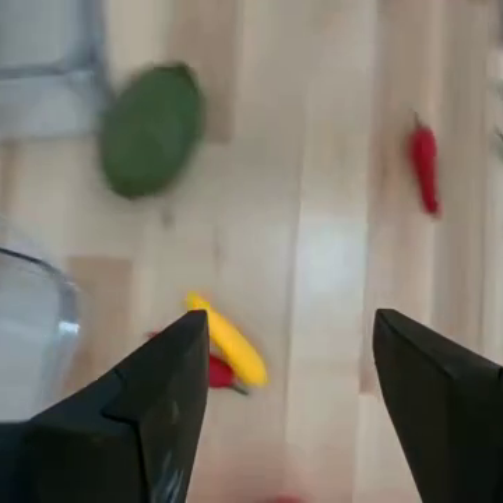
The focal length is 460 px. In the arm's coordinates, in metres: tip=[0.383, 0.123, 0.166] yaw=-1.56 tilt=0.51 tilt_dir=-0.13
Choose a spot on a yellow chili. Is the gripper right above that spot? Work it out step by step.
Yellow chili: pixel (225, 343)
Going straight down, the gripper lands at: (247, 326)
Offset right in the image ≈ -0.013 m
Offset up in the image ≈ -0.009 m
Image right, in the arm's axes = (cos(yaw), sin(yaw)) = (cos(-1.56), sin(-1.56)) = (0.011, -1.000)
Image up, in the arm's axes = (-sin(yaw), cos(yaw)) = (1.000, 0.011)
Move = offset right * image right + offset up * image up = -0.013 * (0.011, -1.000) + (-0.009) * (1.000, 0.011) = (-0.009, 0.013) m
New position = tip + move = (0.383, 0.123) + (-0.009, 0.013) = (0.374, 0.136) m
Length of the move = sqrt((-0.009)^2 + 0.013^2) = 0.016 m
Lined up (within 0.02 m)? 0.016 < 0.02, so yes
